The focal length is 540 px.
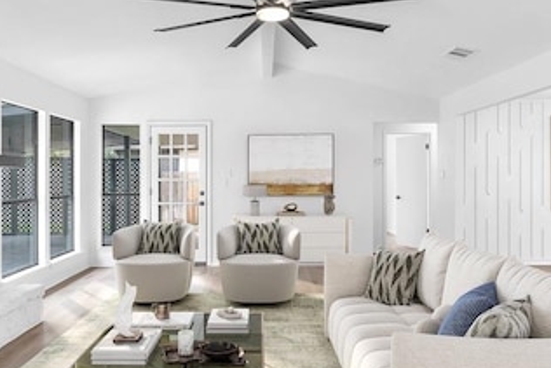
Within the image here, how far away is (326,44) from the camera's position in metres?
5.94

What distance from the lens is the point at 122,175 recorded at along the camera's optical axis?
7.65 metres

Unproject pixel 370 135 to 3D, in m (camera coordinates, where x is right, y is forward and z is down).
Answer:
(1.35, 7.62, -0.70)

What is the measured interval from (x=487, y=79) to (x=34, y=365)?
528 cm

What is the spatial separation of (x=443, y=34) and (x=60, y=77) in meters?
4.13

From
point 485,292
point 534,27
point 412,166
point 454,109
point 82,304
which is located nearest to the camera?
point 485,292

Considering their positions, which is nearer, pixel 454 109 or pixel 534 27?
pixel 534 27

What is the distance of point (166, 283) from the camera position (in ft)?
16.6

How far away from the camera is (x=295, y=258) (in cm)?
528

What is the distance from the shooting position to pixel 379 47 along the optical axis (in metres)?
5.70

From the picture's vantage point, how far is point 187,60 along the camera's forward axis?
20.5 feet

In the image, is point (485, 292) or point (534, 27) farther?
point (534, 27)

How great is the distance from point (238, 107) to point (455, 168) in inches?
122

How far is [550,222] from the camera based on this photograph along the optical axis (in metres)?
7.42

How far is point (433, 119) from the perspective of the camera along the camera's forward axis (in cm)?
764

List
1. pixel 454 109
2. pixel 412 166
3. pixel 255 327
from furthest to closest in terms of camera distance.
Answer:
pixel 412 166 > pixel 454 109 > pixel 255 327

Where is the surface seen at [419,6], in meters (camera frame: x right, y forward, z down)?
(1.13, 4.20, -1.40)

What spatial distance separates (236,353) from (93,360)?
703 millimetres

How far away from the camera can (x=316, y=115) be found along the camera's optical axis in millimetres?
7636

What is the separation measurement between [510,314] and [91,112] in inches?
260

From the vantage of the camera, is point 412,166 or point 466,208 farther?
point 412,166

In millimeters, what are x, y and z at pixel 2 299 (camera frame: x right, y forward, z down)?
(-2030, 3988, 855)

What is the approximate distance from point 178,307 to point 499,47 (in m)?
3.82
